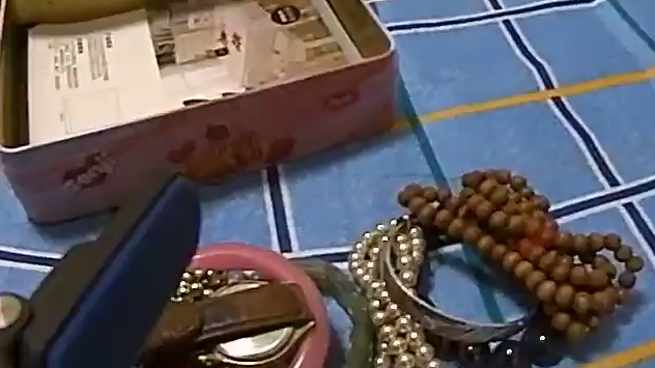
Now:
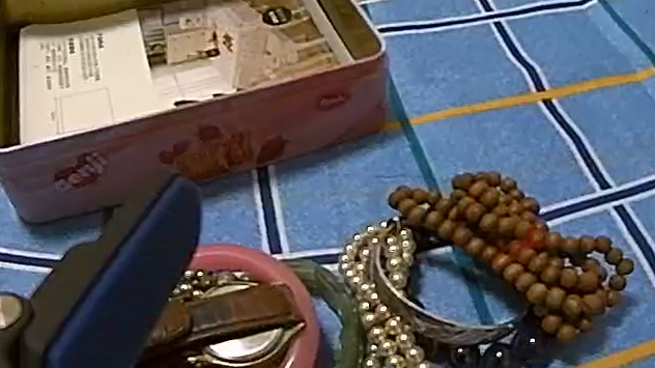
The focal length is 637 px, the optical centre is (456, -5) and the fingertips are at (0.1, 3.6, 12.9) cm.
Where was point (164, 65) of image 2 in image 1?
[172, 65]
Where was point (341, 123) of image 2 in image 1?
[349, 122]
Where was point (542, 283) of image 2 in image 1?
[552, 281]
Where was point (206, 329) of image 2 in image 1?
[216, 328]
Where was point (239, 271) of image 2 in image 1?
[249, 269]
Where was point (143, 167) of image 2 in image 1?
[150, 166]
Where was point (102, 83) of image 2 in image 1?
[110, 83]
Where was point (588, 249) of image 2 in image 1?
[597, 246]
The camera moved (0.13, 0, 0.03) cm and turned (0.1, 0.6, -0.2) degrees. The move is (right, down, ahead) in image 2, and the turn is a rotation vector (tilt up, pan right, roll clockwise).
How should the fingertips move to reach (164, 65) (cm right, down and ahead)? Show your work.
In image 1: (172, 65)
Lens distortion: too large to triangulate
Estimated depth ≈ 33.2 cm
Right of the camera ≈ -16.6 cm
Down from the camera ≈ 4.0 cm
Offset = (right, down, depth) - fingertips = (-16.6, 4.0, 33.2) - (0.1, 3.6, 12.9) = (-16.7, 0.4, 20.3) cm
Between the fingers? no
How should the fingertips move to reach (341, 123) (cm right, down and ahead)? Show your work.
In image 1: (349, 122)
Lens distortion: small
Without the rotation = (349, 122) rotated by (-0.1, -0.6, 0.2) degrees = (342, 123)
Shift in x = 342 - 341 = 1 px, too small to triangulate
Estimated depth ≈ 29.9 cm
Right of the camera ≈ -5.6 cm
Down from the camera ≈ 6.2 cm
Offset = (right, down, depth) - fingertips = (-5.6, 6.2, 29.9) - (0.1, 3.6, 12.9) = (-5.7, 2.6, 17.0) cm
Between the fingers? no
